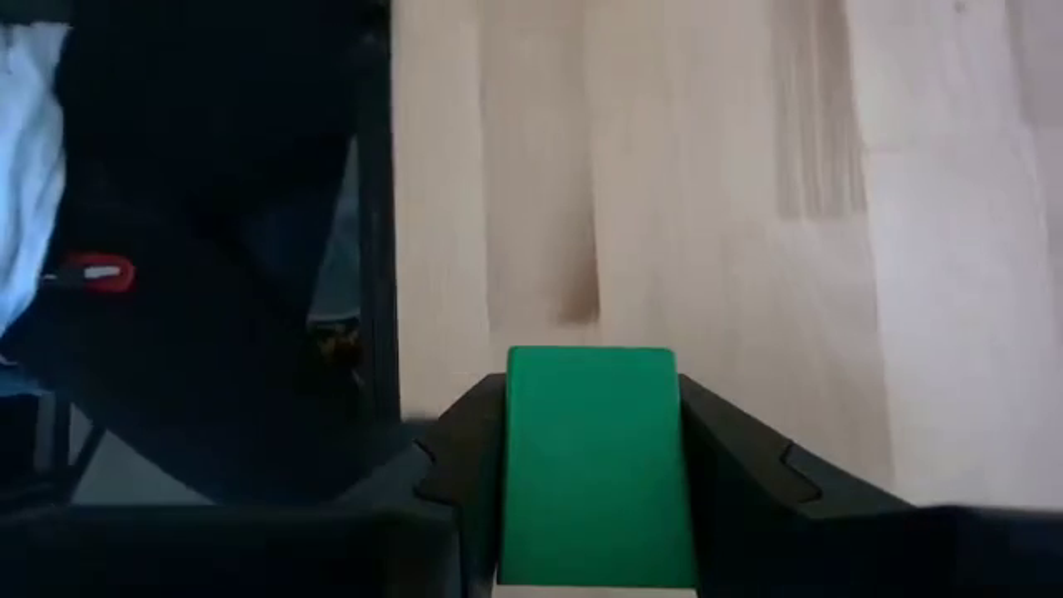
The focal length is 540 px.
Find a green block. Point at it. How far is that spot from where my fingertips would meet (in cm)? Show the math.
Where the fingertips would meet: pixel (584, 392), depth ≈ 10.9 cm
Green block: pixel (595, 512), depth ≈ 8.0 cm
Forward = object depth − fingertip depth = 8.0 − 10.9 = -2.9 cm
Right of the fingertips ≈ -0.1 cm
Down from the fingertips ≈ 1.3 cm
Straight-line distance = √(forward² + right² + down²) = √((-2.9)² + (-0.1)² + 1.3²) = 3.2 cm
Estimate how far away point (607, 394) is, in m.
0.088
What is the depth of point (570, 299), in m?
0.210
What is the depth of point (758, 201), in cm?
18.9
